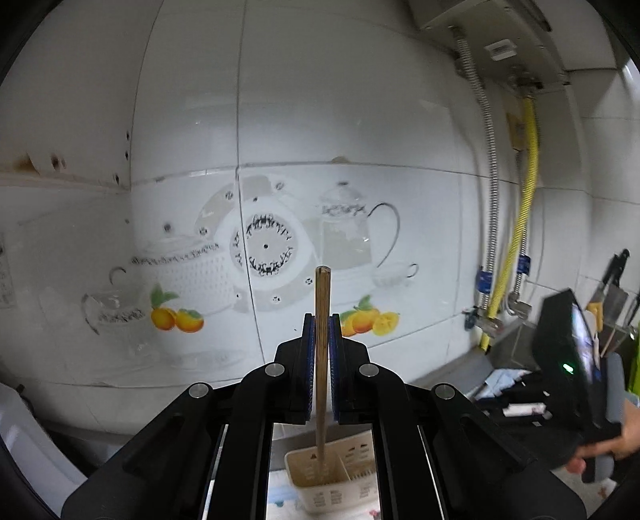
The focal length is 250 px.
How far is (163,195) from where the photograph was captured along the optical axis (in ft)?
0.694

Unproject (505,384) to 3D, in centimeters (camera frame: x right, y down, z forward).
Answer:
(43.5, 29.9, 41.0)

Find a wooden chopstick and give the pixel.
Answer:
(322, 304)

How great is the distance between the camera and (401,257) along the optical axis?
32.6cm

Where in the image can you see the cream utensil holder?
[332,476]

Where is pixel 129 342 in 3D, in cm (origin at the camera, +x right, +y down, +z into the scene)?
(-23.7, 10.3, 21.9)

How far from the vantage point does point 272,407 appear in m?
0.067

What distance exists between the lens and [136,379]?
0.748ft

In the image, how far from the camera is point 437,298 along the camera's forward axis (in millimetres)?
369

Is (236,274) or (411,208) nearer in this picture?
(236,274)

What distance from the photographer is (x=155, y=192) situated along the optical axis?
208mm

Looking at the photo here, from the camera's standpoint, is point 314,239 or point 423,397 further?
point 314,239

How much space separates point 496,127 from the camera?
364 mm

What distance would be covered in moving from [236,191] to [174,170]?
0.074 metres

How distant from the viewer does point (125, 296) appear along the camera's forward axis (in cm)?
21.1

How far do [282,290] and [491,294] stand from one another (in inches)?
17.11

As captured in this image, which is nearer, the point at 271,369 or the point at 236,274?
the point at 271,369

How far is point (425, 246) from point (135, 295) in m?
0.385

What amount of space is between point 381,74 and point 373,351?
0.401 meters
